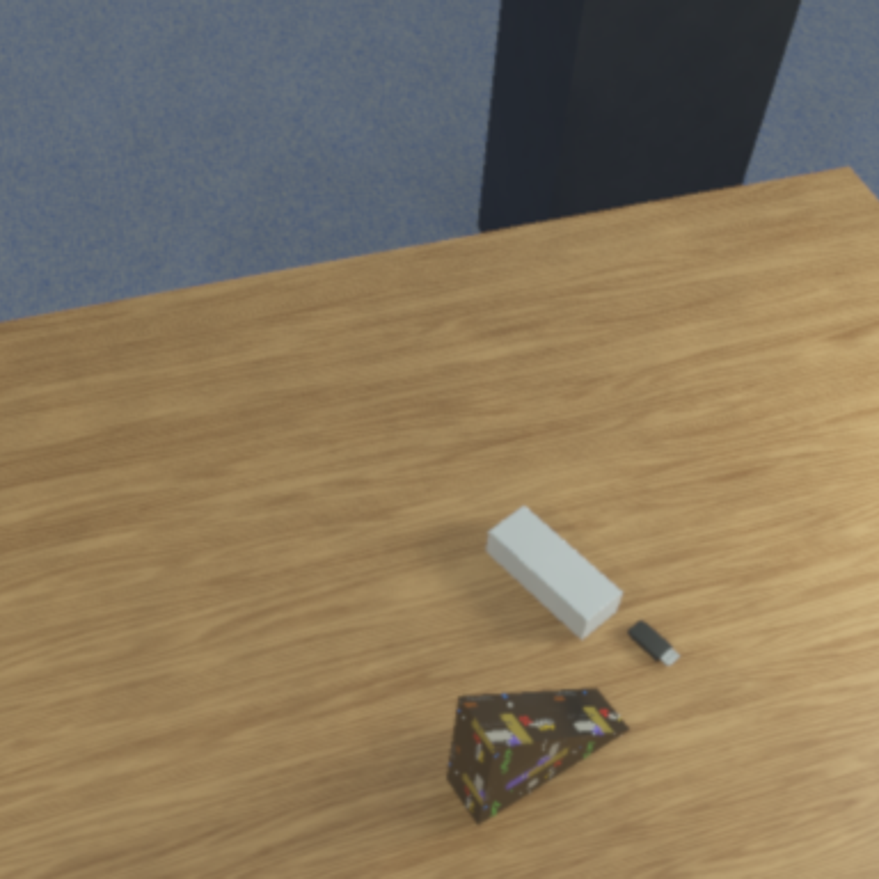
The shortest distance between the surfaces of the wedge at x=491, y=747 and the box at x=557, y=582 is 4 cm.
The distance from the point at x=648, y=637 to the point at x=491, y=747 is 25 cm.
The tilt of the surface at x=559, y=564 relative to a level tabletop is 0 deg.
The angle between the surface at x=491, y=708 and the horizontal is 43 deg.
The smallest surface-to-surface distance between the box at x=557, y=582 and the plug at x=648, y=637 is 2 cm.
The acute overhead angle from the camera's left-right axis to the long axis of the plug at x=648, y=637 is 48 deg.
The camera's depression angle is 51 deg.
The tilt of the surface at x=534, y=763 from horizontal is 90 deg.
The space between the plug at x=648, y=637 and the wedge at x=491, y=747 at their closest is 5 cm.
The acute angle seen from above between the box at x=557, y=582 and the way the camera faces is 46 deg.
